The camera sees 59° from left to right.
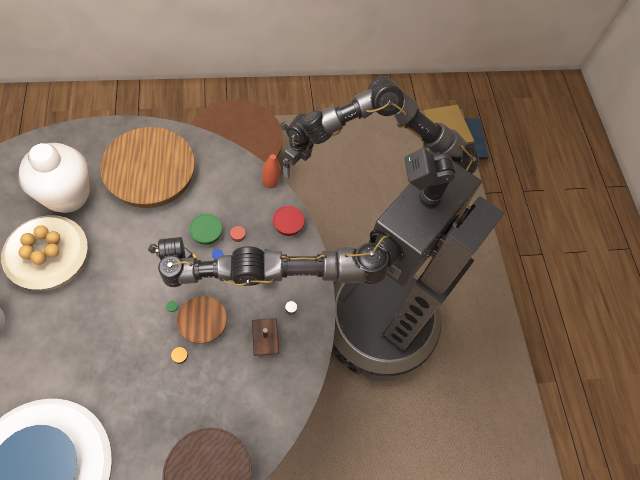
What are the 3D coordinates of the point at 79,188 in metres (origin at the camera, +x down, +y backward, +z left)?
(-0.186, -2.039, 0.871)

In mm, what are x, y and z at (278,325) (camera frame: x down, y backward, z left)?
(310, -2045, 151)

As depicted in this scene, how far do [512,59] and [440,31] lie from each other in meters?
0.598

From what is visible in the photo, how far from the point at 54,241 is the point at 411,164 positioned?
1.296 meters

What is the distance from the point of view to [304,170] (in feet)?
10.513

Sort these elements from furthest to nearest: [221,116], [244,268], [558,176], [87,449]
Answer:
[558,176] > [221,116] > [87,449] > [244,268]

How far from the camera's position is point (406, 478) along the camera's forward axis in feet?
8.260

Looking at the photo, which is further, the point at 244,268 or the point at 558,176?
the point at 558,176

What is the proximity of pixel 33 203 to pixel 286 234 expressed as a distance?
988 millimetres

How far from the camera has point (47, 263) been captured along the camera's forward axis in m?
2.026

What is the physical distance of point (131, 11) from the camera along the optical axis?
2981 mm

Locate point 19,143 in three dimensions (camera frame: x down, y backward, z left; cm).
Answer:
(-39.4, -229.9, 122.7)

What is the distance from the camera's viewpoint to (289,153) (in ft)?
6.235

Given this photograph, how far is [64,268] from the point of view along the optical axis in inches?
79.55

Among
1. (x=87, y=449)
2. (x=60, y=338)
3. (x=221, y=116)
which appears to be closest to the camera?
(x=87, y=449)

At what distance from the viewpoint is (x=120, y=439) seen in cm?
183.0

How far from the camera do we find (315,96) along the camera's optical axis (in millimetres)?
3484

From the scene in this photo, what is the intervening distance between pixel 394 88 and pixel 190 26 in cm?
183.6

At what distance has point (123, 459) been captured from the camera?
71.05 inches

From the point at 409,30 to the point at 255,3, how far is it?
0.918 m

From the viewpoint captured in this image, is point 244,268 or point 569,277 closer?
point 244,268

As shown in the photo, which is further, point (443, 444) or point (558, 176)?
point (558, 176)

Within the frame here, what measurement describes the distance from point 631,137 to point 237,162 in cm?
239.9
